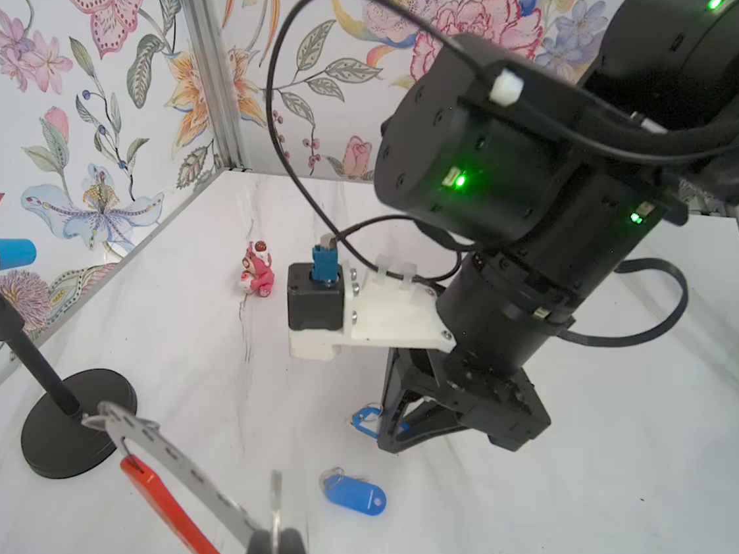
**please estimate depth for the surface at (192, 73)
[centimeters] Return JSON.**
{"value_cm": 73.5}

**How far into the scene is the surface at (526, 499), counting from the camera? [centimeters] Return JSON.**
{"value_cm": 35.4}

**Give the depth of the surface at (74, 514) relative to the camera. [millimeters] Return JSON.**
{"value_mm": 329}

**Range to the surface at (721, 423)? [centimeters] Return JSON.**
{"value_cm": 40.4}

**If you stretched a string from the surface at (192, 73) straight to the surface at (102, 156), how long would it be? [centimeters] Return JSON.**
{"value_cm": 22.8}

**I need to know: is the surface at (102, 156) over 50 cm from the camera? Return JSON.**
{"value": true}

